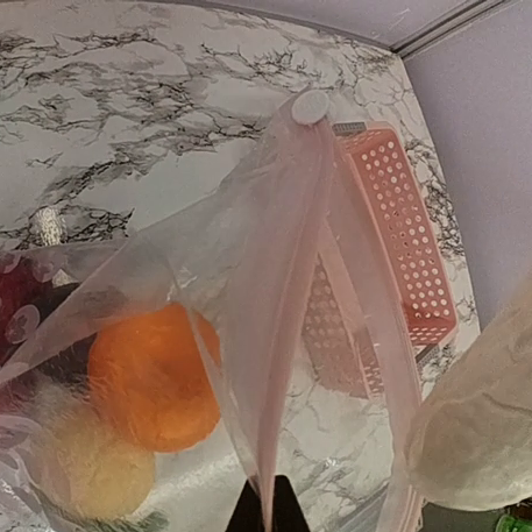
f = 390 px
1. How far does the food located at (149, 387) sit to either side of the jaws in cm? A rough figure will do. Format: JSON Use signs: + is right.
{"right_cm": -6}
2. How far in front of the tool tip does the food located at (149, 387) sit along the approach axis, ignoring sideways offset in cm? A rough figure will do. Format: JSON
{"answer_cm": 9}
